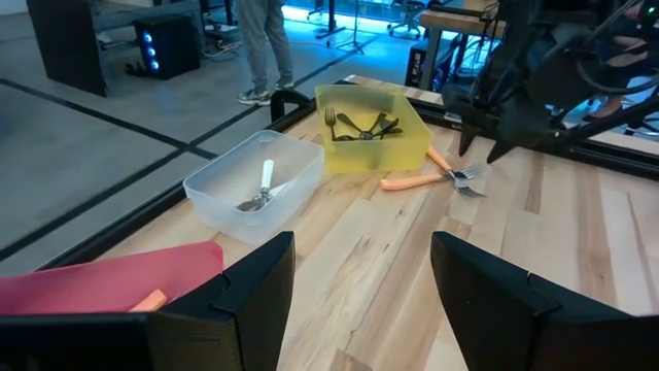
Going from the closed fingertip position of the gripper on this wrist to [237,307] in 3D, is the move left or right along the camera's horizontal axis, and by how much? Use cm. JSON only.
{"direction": "left", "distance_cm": 2.8}

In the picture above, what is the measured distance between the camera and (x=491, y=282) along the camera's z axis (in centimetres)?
7.2

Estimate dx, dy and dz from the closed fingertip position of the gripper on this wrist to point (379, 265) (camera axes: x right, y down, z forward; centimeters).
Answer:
(4.9, 7.8, 31.5)

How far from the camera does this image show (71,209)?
167.8 cm

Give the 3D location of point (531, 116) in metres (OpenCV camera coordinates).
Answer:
(0.248, -0.090, 0.413)

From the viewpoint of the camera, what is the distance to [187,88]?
2.92 metres

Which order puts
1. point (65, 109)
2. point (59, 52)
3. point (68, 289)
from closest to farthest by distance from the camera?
point (68, 289)
point (65, 109)
point (59, 52)

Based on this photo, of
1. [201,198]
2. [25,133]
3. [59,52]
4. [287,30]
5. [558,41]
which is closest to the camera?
[558,41]

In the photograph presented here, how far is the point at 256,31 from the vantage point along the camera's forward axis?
2373mm

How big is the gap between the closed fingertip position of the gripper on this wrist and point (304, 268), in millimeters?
320

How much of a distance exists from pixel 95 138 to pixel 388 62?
2.73 metres

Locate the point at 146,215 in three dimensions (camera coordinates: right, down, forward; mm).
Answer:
(-259, 38, 462)

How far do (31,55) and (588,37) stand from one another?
188.88 inches

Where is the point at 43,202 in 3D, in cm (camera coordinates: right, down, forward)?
(-150.4, 7.2, 171.5)

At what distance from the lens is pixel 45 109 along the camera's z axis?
8.325 ft

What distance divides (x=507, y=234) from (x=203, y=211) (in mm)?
427

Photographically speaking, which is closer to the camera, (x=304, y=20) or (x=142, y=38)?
(x=142, y=38)

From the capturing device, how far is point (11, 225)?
62.35 inches

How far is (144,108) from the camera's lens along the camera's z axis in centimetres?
259.6

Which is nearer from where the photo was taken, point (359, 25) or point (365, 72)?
point (365, 72)

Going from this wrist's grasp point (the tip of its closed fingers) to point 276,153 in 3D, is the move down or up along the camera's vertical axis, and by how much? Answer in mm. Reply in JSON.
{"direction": "up", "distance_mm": 80}

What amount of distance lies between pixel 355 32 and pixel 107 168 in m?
3.40

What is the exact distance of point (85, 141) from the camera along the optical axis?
7.190ft

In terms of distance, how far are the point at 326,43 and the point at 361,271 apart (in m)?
4.05

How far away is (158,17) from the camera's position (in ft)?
9.47

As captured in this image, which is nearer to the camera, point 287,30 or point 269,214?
point 269,214

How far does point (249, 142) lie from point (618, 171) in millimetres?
674
